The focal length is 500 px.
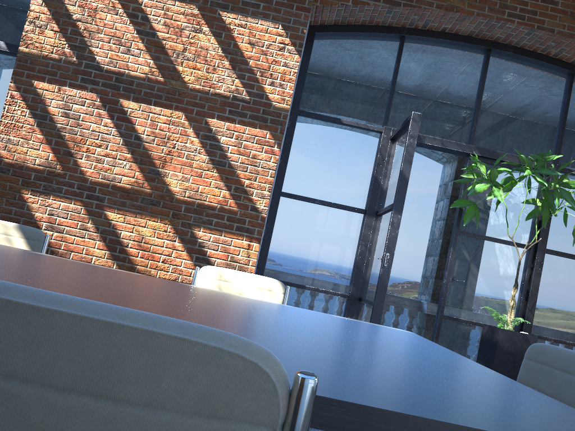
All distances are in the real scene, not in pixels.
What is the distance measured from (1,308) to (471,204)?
4603mm

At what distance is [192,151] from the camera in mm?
4339

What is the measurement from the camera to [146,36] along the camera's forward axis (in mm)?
4388

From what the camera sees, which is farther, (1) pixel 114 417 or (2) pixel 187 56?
(2) pixel 187 56

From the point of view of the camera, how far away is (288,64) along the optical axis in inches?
174

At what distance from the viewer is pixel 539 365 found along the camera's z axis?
1811mm

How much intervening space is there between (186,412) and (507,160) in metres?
4.98

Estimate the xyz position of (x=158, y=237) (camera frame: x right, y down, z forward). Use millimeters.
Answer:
(-1109, 15, 4281)

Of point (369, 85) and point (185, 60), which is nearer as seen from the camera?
point (185, 60)

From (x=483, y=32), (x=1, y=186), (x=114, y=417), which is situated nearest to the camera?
(x=114, y=417)

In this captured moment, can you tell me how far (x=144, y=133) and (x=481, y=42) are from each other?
3.36 meters

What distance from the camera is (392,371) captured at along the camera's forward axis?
3.79 ft

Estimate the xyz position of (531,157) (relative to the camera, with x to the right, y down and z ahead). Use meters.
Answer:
(2.41, -0.77, 4.91)

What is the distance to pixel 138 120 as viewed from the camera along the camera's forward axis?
4339 mm

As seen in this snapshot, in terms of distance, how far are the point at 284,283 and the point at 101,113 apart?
223 centimetres

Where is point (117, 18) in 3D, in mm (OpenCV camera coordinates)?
(-1499, -1913, 4392)

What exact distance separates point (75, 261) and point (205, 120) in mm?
2213

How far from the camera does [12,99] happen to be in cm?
432

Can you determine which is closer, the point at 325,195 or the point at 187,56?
the point at 187,56

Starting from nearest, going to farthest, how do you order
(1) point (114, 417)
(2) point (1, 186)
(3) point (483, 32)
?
(1) point (114, 417), (2) point (1, 186), (3) point (483, 32)

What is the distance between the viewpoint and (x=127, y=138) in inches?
170

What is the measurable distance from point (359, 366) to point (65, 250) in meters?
3.74

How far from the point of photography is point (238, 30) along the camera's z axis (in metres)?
4.42
